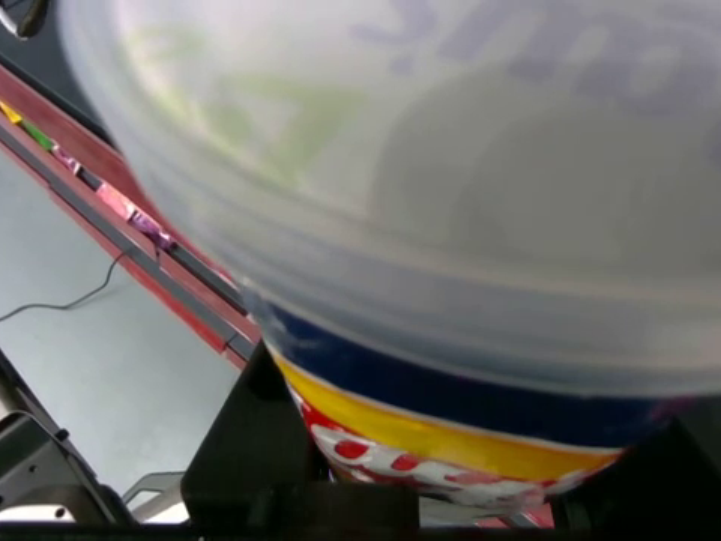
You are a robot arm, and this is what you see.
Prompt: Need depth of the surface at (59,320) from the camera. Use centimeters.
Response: 147.6

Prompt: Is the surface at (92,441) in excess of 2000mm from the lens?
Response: No.

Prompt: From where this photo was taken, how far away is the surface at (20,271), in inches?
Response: 60.8

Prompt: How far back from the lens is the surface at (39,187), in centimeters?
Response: 165.2

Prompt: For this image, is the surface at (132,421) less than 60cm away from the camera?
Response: No.

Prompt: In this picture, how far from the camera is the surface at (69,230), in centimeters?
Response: 156.3

